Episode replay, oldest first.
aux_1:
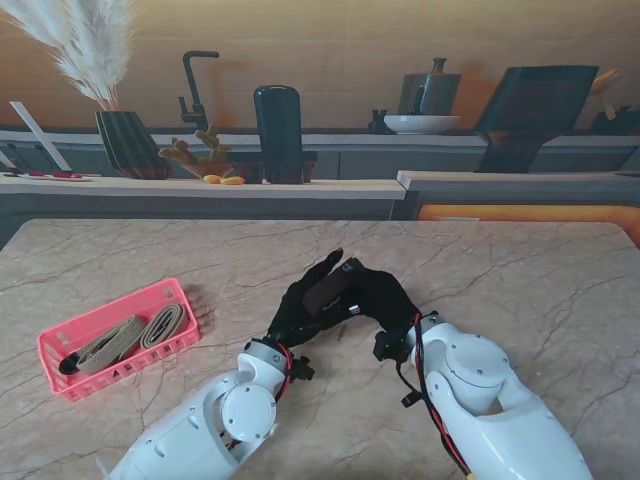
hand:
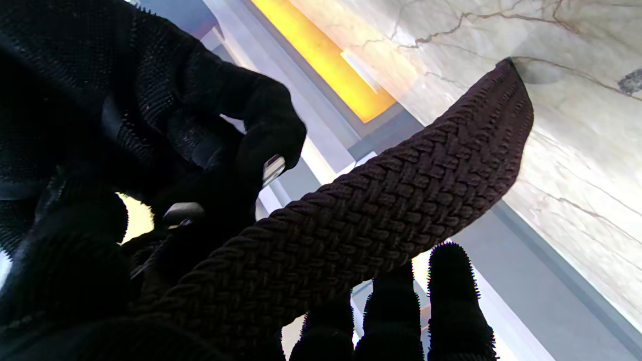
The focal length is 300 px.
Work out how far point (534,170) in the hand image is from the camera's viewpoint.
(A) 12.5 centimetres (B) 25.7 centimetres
B
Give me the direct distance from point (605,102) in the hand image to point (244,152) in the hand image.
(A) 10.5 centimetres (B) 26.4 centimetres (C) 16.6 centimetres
C
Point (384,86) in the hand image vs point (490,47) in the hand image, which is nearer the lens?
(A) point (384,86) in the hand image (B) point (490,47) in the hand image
B
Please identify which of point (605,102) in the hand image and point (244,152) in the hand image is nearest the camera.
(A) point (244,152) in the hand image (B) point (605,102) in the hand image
A
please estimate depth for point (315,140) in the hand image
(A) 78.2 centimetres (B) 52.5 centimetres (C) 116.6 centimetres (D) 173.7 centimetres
B
